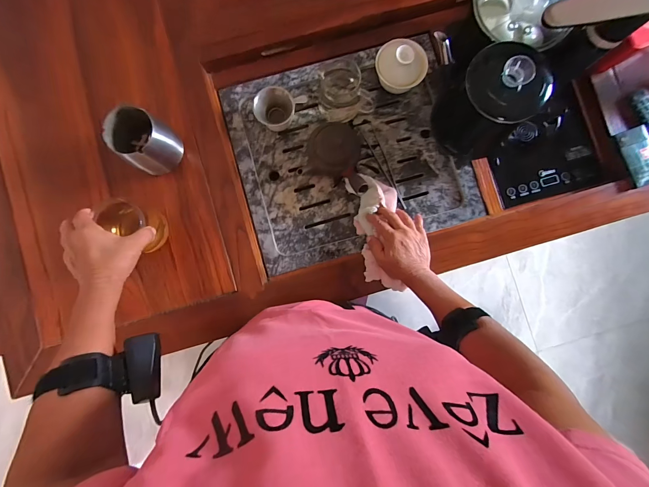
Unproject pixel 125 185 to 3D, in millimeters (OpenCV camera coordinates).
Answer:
(-346, -101, 514)

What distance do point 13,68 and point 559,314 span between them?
1.797m

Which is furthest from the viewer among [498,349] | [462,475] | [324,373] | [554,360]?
[554,360]

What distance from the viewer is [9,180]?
51.2 centimetres

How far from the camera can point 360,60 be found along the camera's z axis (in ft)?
1.853

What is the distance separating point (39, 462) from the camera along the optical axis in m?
0.245

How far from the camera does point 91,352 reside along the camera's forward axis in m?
0.311

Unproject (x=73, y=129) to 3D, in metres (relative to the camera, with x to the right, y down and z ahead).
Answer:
(-0.438, -0.200, 0.515)

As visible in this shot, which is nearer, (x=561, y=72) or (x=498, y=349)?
(x=498, y=349)

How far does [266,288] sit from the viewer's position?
0.510 m

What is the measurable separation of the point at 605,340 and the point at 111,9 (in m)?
1.947

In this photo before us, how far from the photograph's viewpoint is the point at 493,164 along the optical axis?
59.7cm

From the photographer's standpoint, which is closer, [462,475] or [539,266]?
[462,475]

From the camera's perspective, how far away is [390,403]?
0.198 metres

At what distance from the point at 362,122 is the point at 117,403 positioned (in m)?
0.570

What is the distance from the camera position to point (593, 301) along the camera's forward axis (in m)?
1.250

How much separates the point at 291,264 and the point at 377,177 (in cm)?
23.3

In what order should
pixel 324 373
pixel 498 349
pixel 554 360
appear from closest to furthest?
1. pixel 324 373
2. pixel 498 349
3. pixel 554 360

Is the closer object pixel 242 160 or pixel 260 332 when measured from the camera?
pixel 260 332

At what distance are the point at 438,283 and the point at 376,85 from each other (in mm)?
388

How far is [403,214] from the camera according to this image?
1.712 ft

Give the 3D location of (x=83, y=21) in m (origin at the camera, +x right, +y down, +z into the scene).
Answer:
(-0.432, -0.397, 0.528)

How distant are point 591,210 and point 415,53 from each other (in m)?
0.418
